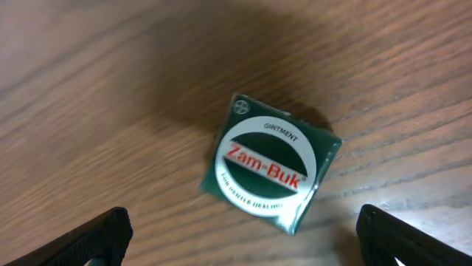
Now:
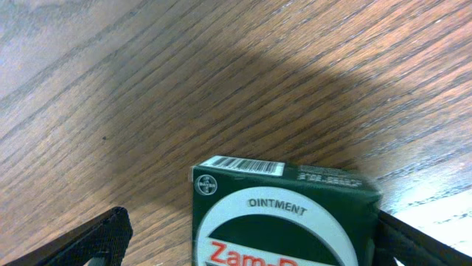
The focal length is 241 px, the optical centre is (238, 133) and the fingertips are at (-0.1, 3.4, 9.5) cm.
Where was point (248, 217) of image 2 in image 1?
[260, 134]
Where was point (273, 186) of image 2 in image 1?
[283, 119]
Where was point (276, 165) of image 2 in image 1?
[285, 112]
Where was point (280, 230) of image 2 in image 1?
[278, 146]
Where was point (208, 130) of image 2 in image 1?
[216, 86]
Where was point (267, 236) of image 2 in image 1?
[269, 150]
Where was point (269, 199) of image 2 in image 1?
[278, 126]
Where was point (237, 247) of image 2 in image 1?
[248, 150]
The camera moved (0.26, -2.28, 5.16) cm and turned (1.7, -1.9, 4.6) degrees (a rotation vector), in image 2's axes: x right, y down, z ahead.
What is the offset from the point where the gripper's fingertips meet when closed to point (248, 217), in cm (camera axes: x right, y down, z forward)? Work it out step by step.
In image 1: (260, 134)
Lens distortion: small
Corrected for the turn = (260, 134) rotated by (-1.7, 1.9, -4.6) degrees = (268, 139)
Shift in y = 139 − 217 = -78 px
Pixels from centre = 139 − 133 = 6 px
Depth = (focal length × move down − pixels from centre × move ahead) / shift = (241 × (-2.28) − 6 × 5.16) / (-78) = (-549.48 − 30.96) / (-78) = -580.44 / (-78) = 7.4 cm
Right of the camera = (x − centre x) × depth / focal length = (248 − 238) × 7.4 / 241 = 0.3 cm
Down from the camera = (y − centre y) × depth / focal length = (217 − 133) × 7.4 / 241 = 2.6 cm
From the fingertips = (right, down, depth) − fingertips = (0.3, 2.6, 7.4) − (-0.1, 3.4, 9.5) = (0.4, -0.8, -2.1) cm
If I closed now, would that point be between the fingertips? maybe
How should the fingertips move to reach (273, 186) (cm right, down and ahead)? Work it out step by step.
In image 1: (283, 119)
Lens distortion: small
Corrected for the turn = (283, 119) rotated by (-1.7, 1.9, -4.6) degrees = (290, 122)
Shift in y = 122 − 186 = -64 px
Pixels from centre = 122 − 133 = -11 px
Depth = (focal length × move down − pixels from centre × move ahead) / shift = (241 × (-2.28) − (-11) × 5.16) / (-64) = (-549.48 − (-56.76)) / (-64) = -492.72 / (-64) = 7.7 cm
Right of the camera = (x − centre x) × depth / focal length = (273 − 238) × 7.7 / 241 = 1.1 cm
Down from the camera = (y − centre y) × depth / focal length = (186 − 133) × 7.7 / 241 = 1.7 cm
From the fingertips = (right, down, depth) − fingertips = (1.1, 1.7, 7.7) − (-0.1, 3.4, 9.5) = (1.2, -1.7, -1.8) cm
If I closed now, would that point be between the fingertips? no
